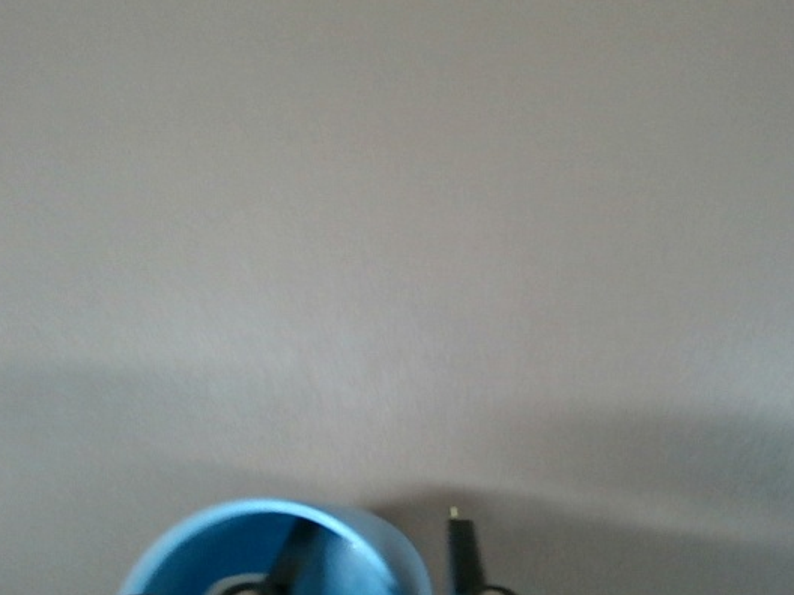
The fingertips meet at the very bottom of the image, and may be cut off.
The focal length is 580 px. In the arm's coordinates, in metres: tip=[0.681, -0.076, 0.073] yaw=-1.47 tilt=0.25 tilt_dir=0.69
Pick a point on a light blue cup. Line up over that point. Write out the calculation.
Light blue cup: at (190, 568)
Going straight down, the gripper lands at: (383, 575)
Gap right in the picture: about -0.063 m
Gap up in the picture: about -0.002 m
Picture right, in the arm's axes = (cos(yaw), sin(yaw)) = (cos(-1.47), sin(-1.47)) = (0.101, -0.995)
Picture up, in the arm's axes = (-sin(yaw), cos(yaw)) = (0.995, 0.101)
Move = gap right * picture right + gap up * picture up = -0.063 * (0.101, -0.995) + (-0.002) * (0.995, 0.101) = (-0.008, 0.062) m
Goal = tip + move = (0.681, -0.076) + (-0.008, 0.062) = (0.673, -0.014) m
Distance to move = sqrt((-0.008)^2 + 0.062^2) = 0.063 m
Lined up before the move (within 0.02 m)? 0.063 >= 0.02, so no
